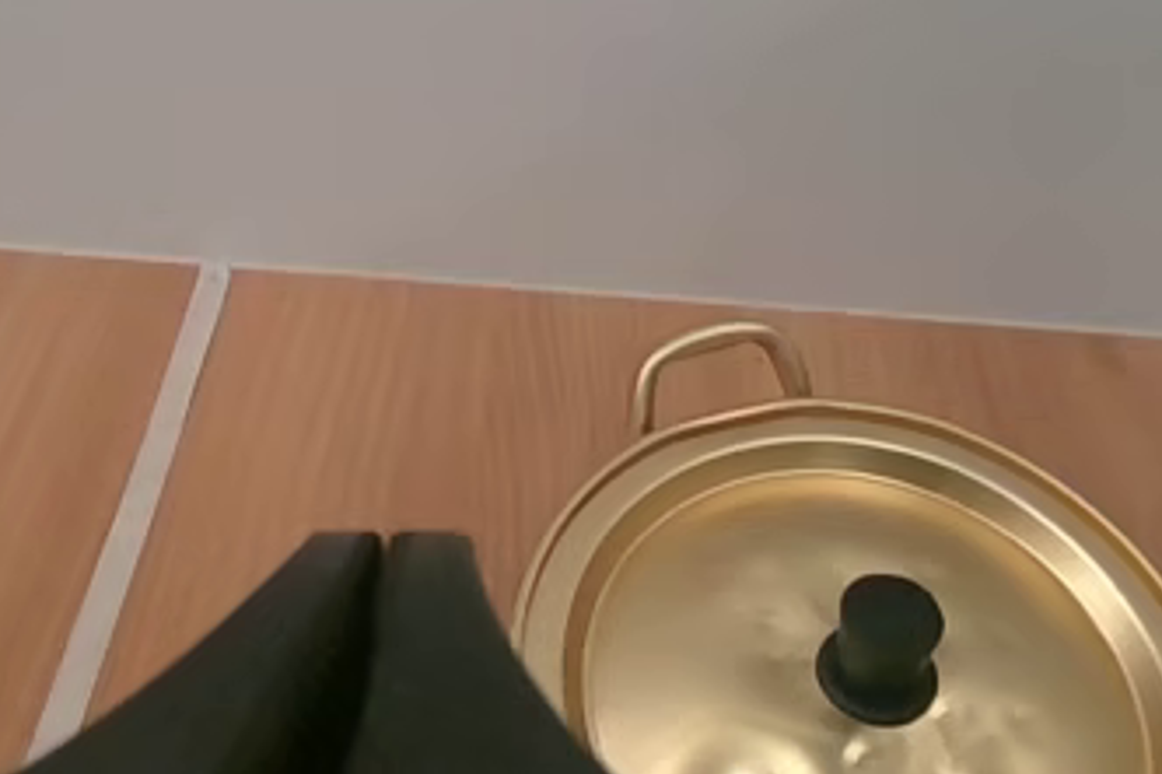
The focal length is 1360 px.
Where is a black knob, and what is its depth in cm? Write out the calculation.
Location: (887, 642)
Edge pixels: (871, 726), (887, 577)
Apparent size = sqrt((887 - 871)^2 + (726 - 577)^2) = 150 px
True size: about 3.4 cm
Depth = focal length * true size / apparent size = 1360 * 3.4 / 150 = 30.8 cm
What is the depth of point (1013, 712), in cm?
31.4
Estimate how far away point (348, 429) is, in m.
0.466
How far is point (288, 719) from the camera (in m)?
0.085
